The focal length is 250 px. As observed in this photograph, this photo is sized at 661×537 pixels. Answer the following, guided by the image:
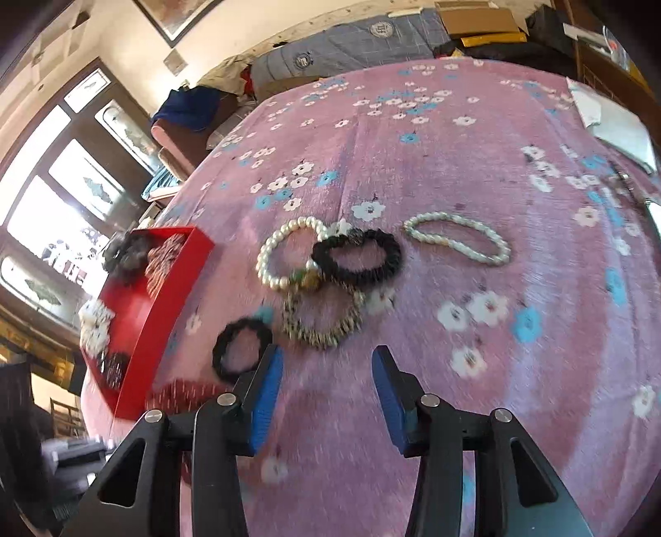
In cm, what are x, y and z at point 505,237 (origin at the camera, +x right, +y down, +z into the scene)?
(12.3, -3.3, 14.1)

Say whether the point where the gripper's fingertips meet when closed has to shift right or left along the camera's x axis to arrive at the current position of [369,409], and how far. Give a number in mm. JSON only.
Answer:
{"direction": "right", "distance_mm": 23}

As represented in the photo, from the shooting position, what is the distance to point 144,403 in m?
0.20

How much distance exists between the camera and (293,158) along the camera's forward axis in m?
0.30

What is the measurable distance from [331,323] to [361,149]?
196mm

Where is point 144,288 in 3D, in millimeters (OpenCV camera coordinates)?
(-256, 4, 292)

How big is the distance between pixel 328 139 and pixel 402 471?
34.5 cm

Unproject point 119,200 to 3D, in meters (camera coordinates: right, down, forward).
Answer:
(-2.753, -1.134, 2.403)

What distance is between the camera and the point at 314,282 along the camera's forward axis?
183 millimetres

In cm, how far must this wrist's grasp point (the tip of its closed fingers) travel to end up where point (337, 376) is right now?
2.6

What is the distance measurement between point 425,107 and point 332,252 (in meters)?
0.25

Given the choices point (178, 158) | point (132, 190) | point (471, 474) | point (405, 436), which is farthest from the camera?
point (132, 190)

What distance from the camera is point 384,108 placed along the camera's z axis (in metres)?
0.28

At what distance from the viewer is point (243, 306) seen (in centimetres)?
20.5

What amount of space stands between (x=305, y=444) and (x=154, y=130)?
1956 mm

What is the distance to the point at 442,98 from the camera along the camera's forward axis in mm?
250

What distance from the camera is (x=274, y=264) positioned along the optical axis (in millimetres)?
214

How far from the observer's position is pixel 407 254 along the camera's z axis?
16.7 centimetres

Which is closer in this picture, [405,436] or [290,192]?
[405,436]

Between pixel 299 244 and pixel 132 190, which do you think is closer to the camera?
pixel 299 244

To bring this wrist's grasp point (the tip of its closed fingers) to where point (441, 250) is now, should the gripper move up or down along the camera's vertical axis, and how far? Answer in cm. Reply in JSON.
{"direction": "up", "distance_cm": 6.0}

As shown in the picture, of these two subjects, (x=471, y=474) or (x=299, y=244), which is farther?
(x=299, y=244)

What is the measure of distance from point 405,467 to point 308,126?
0.42 m

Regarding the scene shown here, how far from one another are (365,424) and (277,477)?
0.225ft

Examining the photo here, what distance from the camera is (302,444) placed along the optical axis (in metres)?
0.13

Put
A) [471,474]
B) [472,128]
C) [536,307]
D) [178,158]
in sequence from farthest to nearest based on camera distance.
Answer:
[178,158], [472,128], [536,307], [471,474]

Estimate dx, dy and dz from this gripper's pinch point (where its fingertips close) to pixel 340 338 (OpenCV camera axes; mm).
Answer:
(8, -3, 29)
